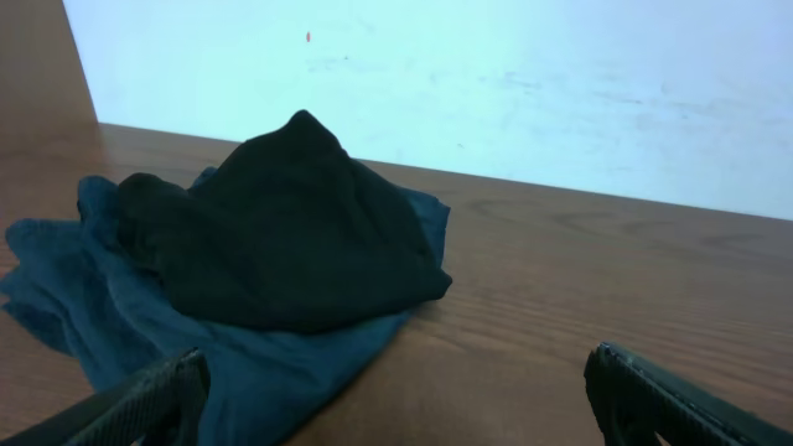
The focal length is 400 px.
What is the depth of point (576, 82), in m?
0.53
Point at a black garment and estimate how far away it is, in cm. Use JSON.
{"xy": [285, 248], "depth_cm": 26.6}
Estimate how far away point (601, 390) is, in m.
0.09
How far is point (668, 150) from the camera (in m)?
0.56
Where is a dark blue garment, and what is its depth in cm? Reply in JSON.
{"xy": [89, 304], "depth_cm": 24.6}
